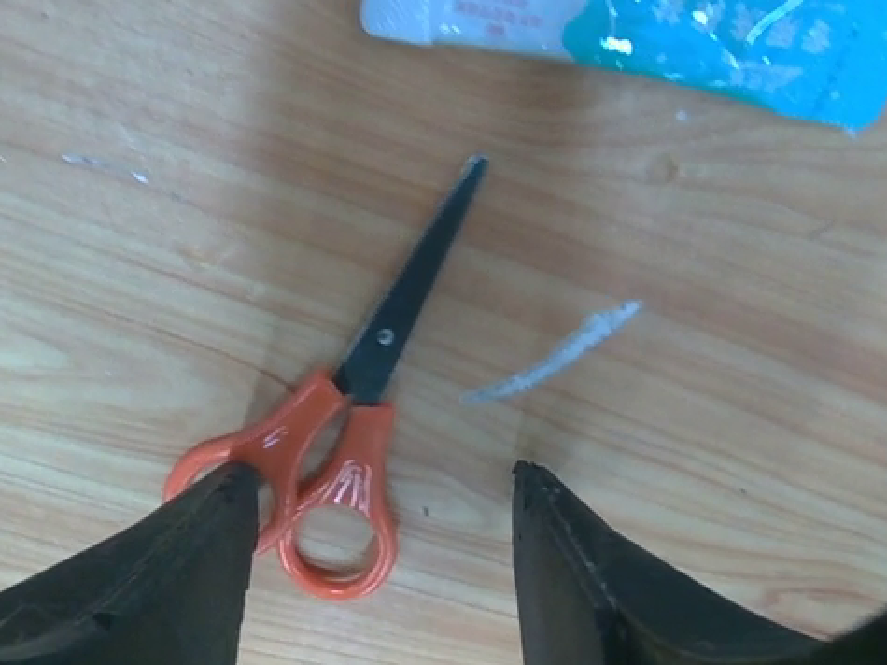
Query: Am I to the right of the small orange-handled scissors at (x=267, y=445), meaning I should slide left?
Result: yep
